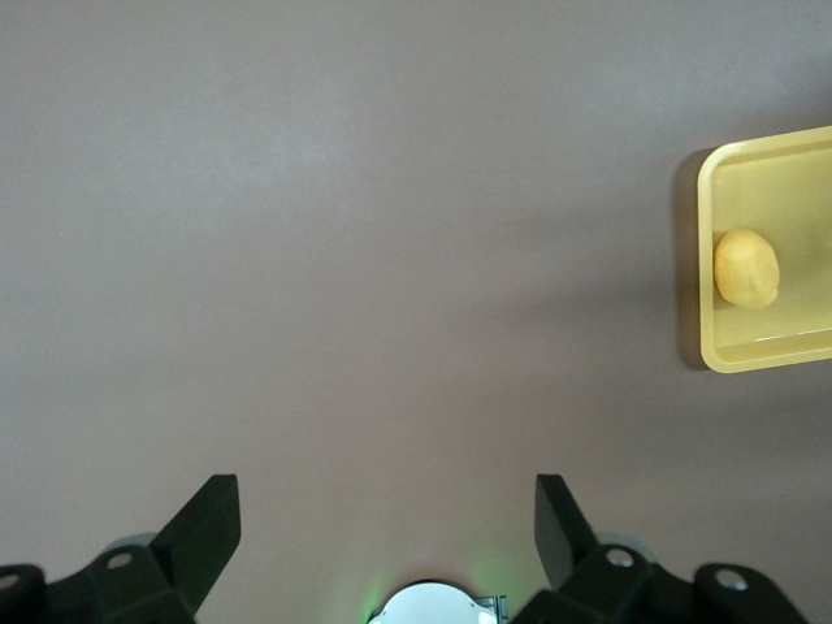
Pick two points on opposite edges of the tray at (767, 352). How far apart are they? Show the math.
Actual size ≈ 26.3 cm
Edges: (763, 138), (763, 368)
Size in the image = 368 − 138 = 230 px
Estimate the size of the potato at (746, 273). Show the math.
Actual size ≈ 8.9 cm
Edges: (746, 229), (746, 308)
Size in the image = 308 − 229 = 79 px
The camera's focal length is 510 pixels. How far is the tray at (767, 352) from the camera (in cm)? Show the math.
Depth = focal length × actual size / size in the image = 510 × 26.3 / 230 = 58.3 cm
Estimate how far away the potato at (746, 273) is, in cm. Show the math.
Depth = focal length × actual size / size in the image = 510 × 8.9 / 79 = 57.5 cm
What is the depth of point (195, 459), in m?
0.659
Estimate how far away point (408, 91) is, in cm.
54.2
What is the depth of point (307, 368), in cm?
62.3
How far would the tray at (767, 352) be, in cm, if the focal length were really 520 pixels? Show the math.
Depth = focal length × actual size / size in the image = 520 × 26.3 / 230 = 59.5 cm
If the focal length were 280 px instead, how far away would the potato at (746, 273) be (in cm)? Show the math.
Depth = focal length × actual size / size in the image = 280 × 8.9 / 79 = 31.5 cm
